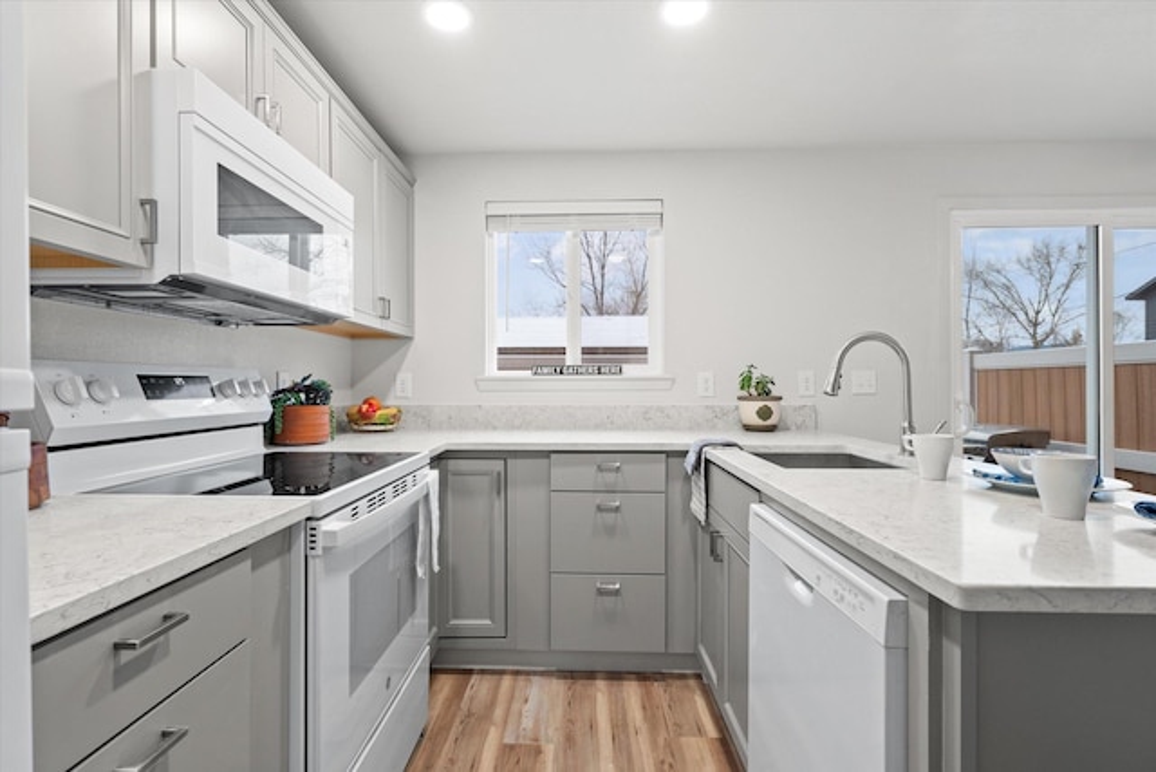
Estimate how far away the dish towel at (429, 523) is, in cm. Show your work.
Edges: (428, 469), (427, 578)
Actual size ≈ 34.2 cm
Size in pixels = √((428 − 427)² + (578 − 469)²) = 109 px
Focal length ≈ 590 px
Depth = focal length × actual size / size in pixels = 590 × 34.2 / 109 = 185.1 cm
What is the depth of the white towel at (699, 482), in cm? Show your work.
Edges: (733, 440), (698, 522)
Actual size ≈ 31.4 cm
Size in pixels = √((733 − 698)² + (522 − 440)²) = 89 px
Depth = focal length × actual size / size in pixels = 590 × 31.4 / 89 = 208.2 cm
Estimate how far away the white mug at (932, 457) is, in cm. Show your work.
Edges: (904, 438), (955, 438)
Actual size ≈ 11.7 cm
Size in pixels = 955 − 904 = 51 px
Depth = focal length × actual size / size in pixels = 590 × 11.7 / 51 = 135.4 cm
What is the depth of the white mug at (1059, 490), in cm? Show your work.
Edges: (1030, 468), (1097, 468)
Actual size ≈ 10.8 cm
Size in pixels = 1097 − 1030 = 67 px
Depth = focal length × actual size / size in pixels = 590 × 10.8 / 67 = 95.1 cm
